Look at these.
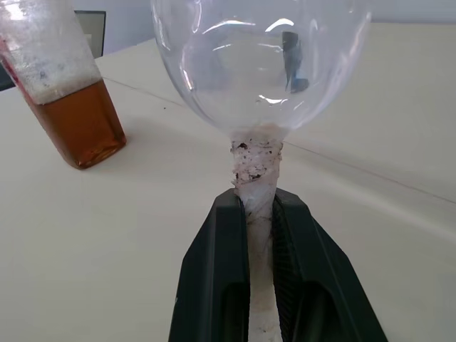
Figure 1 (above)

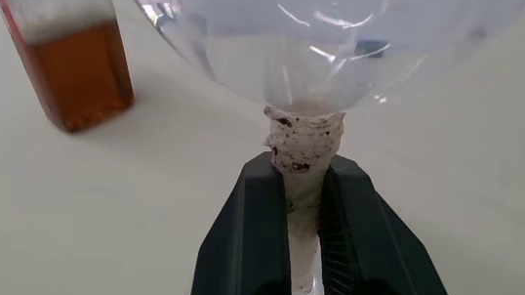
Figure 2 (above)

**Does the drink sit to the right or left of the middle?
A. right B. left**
B

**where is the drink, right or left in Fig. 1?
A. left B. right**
A

